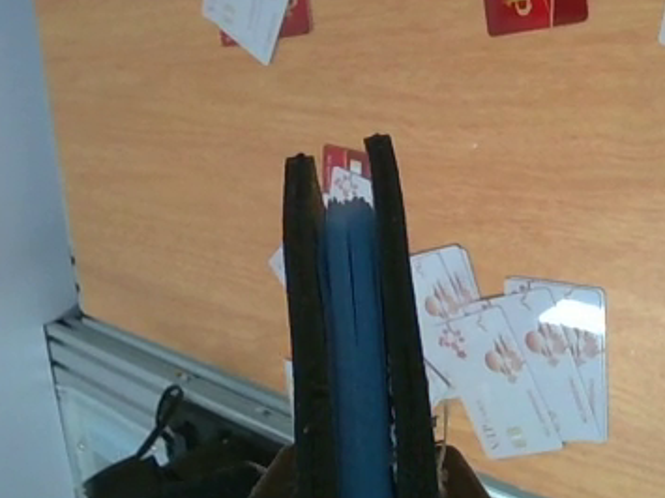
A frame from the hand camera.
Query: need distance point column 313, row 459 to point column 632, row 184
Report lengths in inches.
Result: approx. 11.9 inches
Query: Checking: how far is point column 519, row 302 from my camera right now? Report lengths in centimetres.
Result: approx. 39.4 centimetres
